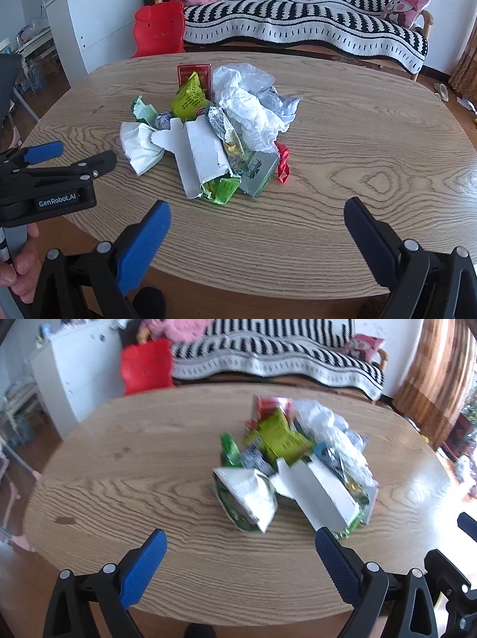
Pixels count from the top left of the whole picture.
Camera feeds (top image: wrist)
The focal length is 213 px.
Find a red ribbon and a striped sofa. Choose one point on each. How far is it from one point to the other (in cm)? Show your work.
Red ribbon: pixel (283, 162), depth ≈ 25.6 cm
Striped sofa: pixel (305, 6), depth ≈ 98.5 cm
Difference across the image ≈ 82.2 cm
Depth difference = 98.5 - 25.6 = 72.9 cm
Straight-line distance = √(difference across the image² + depth difference²) = √(82.2² + 72.9²) = 109.9 cm
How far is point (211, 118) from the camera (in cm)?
25.5
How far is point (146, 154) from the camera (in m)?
0.248
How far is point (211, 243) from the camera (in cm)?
21.0
